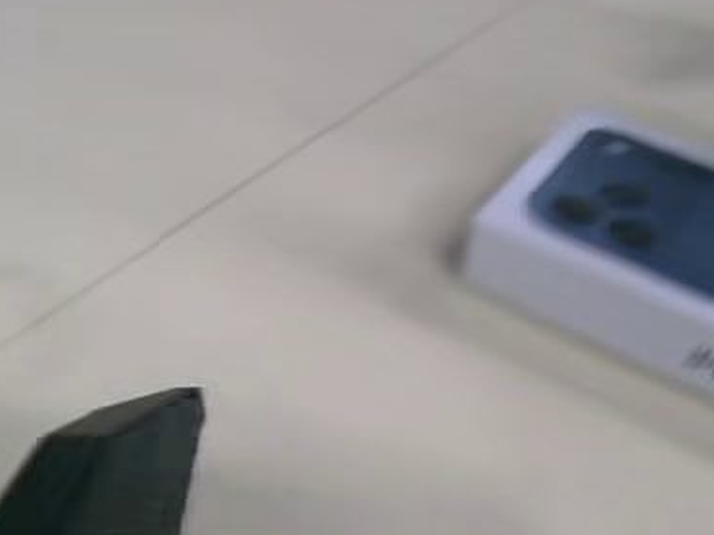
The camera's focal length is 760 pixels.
Judging by eye, point (486, 313) is 10 inches from the camera.
The real-world distance between point (597, 353) and point (160, 476) is approximately 7 inches.
Measured point to point, point (618, 250) and point (486, 313) are 2 inches apart.
Going straight from point (574, 330) to point (561, 140) covers 3 inches.
Judging by eye, point (160, 476) is 3 inches from the camera.
The camera is separated from point (597, 353) by 9 inches.
